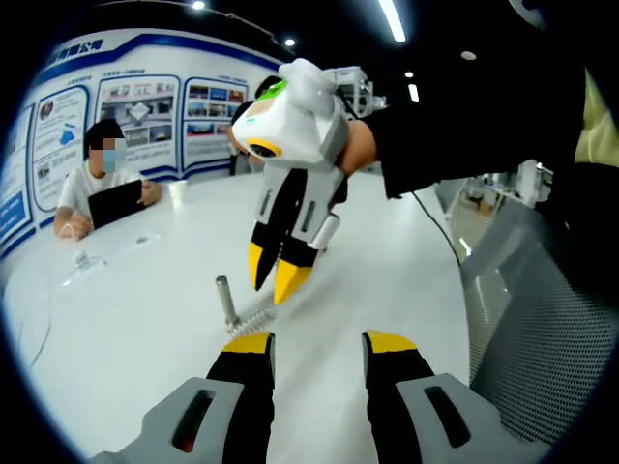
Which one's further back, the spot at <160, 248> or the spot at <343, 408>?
spot at <160, 248>
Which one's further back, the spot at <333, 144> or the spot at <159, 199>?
spot at <159, 199>
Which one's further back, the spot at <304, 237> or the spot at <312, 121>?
spot at <304, 237>
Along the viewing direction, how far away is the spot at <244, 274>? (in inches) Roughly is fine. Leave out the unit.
11
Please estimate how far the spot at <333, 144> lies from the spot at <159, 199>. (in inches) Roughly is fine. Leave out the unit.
35
